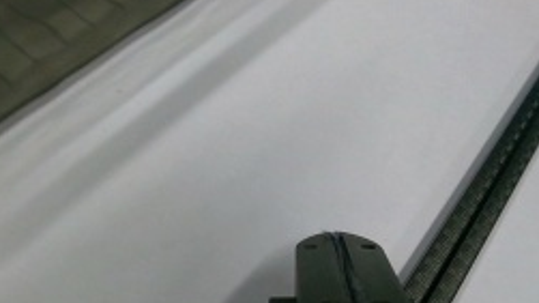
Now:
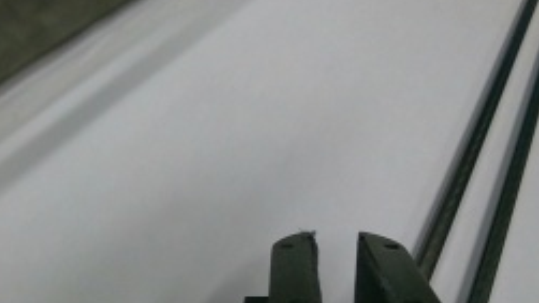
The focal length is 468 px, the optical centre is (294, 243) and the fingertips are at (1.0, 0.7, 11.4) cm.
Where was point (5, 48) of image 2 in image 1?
[109, 12]
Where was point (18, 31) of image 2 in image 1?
out of view
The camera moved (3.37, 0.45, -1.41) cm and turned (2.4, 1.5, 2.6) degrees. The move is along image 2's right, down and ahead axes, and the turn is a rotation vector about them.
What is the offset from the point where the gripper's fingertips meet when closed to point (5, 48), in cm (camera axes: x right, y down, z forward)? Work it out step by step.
Same point in image 1: (109, 12)
Lens distortion: small
With the camera's turn undone = (109, 12) rotated by (-2.4, -1.5, -2.6) degrees = (89, 42)
Shift in x = 89 - 5 = 84 px
Pixels from centre = 89 - 294 = -205 px
Depth = (focal length × move right - pixels from centre × move ahead) / shift = (468 × 3.37 - (-205) × (-1.41)) / 84 = (1577.16 - 289.05) / 84 = 1288.11 / 84 = 15.3 cm
Right of the camera = (x - centre x) × depth / focal length = (5 - 294) × 15.3 / 468 = -9.4 cm
Down from the camera = (y - centre y) × depth / focal length = (48 - 243) × 15.3 / 468 = -6.4 cm
From the fingertips = (right, down, depth) - fingertips = (-9.4, -6.4, 15.3) - (1.0, 0.7, 11.4) = (-10.4, -7.1, 3.9) cm
Would the fingertips close on that exact spot? no
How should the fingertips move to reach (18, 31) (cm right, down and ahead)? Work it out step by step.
Same point in image 1: out of view, so can't triangulate
Estimated depth ≈ 14.8 cm
Right of the camera = (x - centre x) × depth / focal length = (18 - 294) × 14.8 / 468 = -8.7 cm
Down from the camera = (y - centre y) × depth / focal length = (31 - 243) × 14.8 / 468 = -6.7 cm
From the fingertips = (right, down, depth) - fingertips = (-8.7, -6.7, 14.8) - (1.0, 0.7, 11.4) = (-9.7, -7.4, 3.4) cm
Would the fingertips close on that exact spot? no
